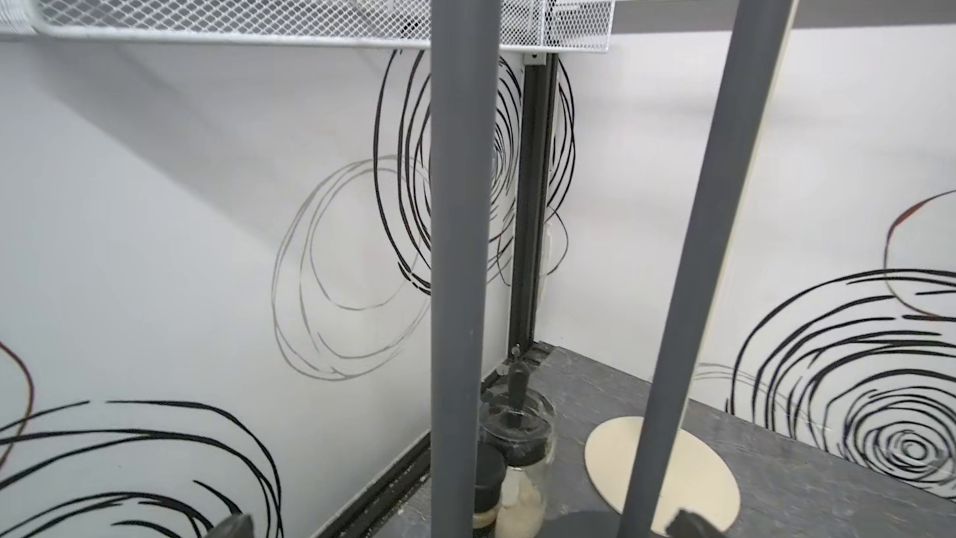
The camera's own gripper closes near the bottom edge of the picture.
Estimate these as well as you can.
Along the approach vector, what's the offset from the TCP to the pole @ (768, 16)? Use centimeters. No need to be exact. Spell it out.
Fourteen centimetres
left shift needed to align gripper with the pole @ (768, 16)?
No
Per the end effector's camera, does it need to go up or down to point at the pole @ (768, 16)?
Up
